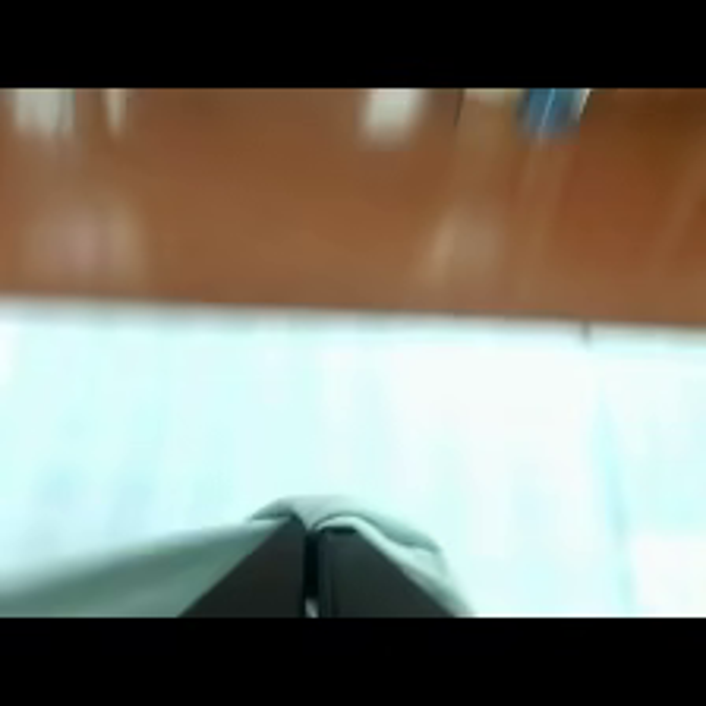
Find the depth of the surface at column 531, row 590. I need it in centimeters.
64 cm
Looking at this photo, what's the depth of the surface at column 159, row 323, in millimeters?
807 mm
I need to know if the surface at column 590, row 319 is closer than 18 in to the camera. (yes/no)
No
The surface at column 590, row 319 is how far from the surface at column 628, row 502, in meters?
0.23 m
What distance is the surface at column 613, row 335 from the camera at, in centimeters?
82 cm
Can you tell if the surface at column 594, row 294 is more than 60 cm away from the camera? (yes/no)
Yes
